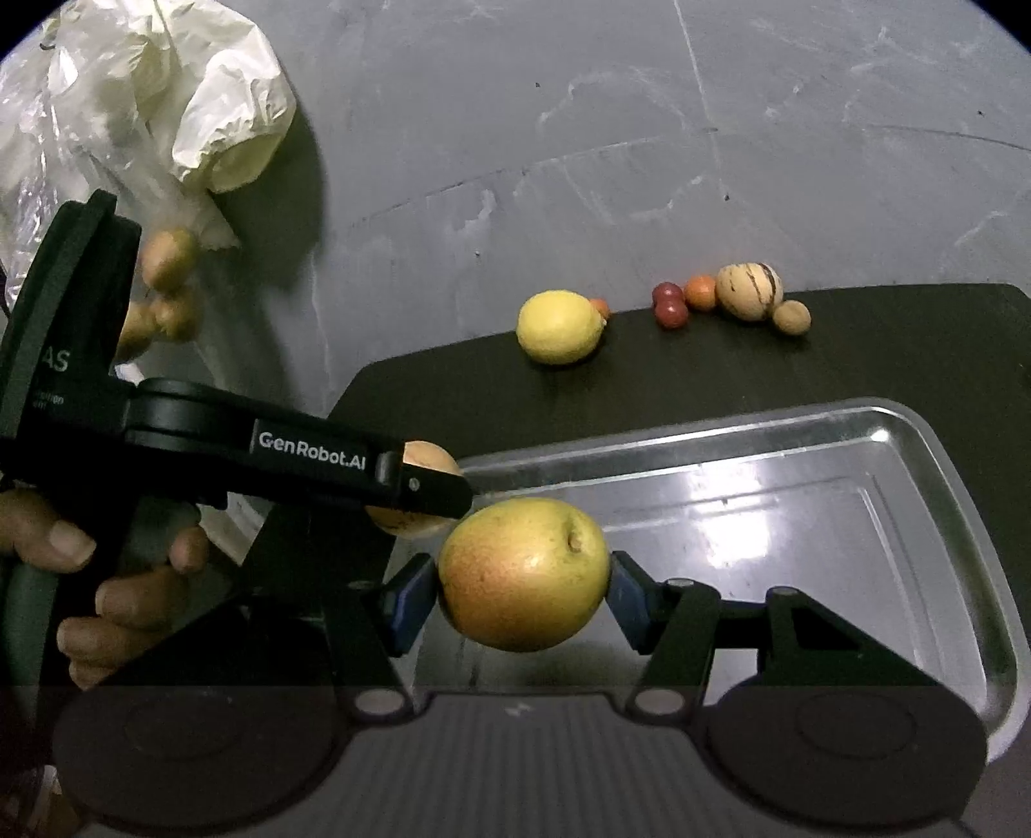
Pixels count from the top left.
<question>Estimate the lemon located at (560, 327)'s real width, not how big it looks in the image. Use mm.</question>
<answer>59 mm</answer>
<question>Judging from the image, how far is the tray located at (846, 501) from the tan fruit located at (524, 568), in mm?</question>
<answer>180 mm</answer>
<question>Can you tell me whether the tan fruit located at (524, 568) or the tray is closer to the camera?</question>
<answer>the tan fruit</answer>
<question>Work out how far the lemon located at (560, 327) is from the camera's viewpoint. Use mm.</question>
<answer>319 mm</answer>
